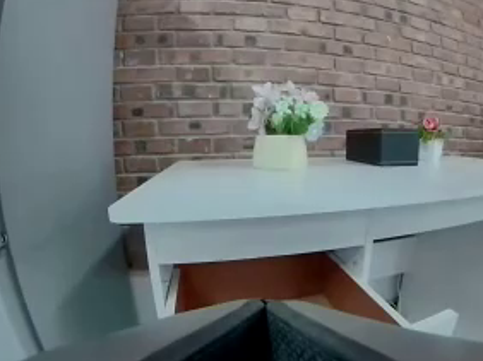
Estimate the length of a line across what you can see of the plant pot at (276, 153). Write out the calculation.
Actual size: about 11.5 cm
Opposite edges: (254, 151), (305, 153)
Apparent size = sqrt((305 - 254)^2 + (153 - 151)^2) = 51 px
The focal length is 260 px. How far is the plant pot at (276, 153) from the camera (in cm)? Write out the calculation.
Distance = focal length * actual size / apparent size = 260 * 11.5 / 51 = 58.6 cm
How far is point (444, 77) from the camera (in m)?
1.021
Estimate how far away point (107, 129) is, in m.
0.659
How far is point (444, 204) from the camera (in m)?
0.414
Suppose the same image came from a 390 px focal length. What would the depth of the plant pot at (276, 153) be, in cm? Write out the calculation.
Distance = focal length * actual size / apparent size = 390 * 11.5 / 51 = 87.9 cm
